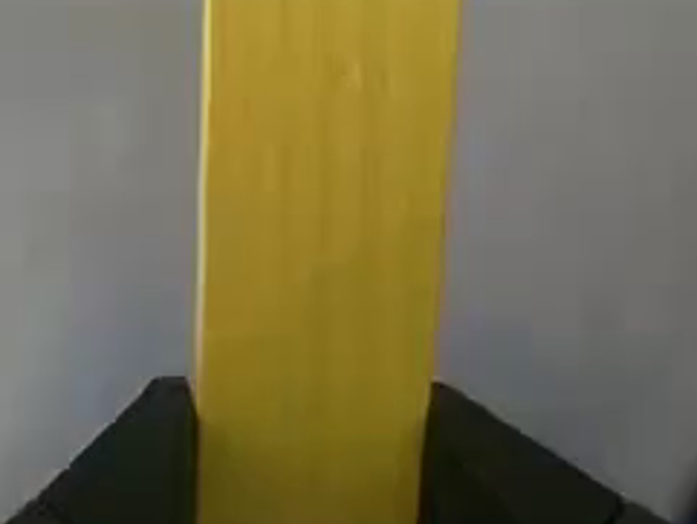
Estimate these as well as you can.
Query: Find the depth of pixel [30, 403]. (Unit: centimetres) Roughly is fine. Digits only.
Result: 25
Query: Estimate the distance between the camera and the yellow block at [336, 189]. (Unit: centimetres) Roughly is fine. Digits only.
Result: 10
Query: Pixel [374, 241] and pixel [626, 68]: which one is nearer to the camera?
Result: pixel [374, 241]
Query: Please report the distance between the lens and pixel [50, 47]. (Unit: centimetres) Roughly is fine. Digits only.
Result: 22
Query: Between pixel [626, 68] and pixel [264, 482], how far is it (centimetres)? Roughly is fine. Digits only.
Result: 21
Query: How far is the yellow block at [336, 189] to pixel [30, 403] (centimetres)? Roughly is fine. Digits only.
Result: 17
